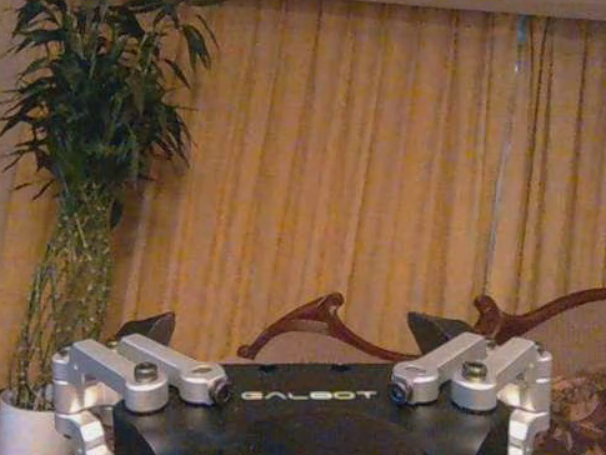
What's the depth of the point at (x=336, y=273) in this frame in metres?
2.47 metres.
What's the depth of the point at (x=210, y=88) in this frame in metres?
2.54 metres.
What's the depth of the point at (x=392, y=91) in this frame in metres?
2.48 metres.
What's the depth of the point at (x=569, y=144) in this frame in metres?
2.44 metres.
What's the depth of the point at (x=377, y=228) in this frame in metres?
2.46 metres.
What's the depth of the point at (x=34, y=51) in this frame in metres?
2.47 metres.
Estimate the distance from the camera to the point at (x=431, y=21). (in metres)
2.49 metres.
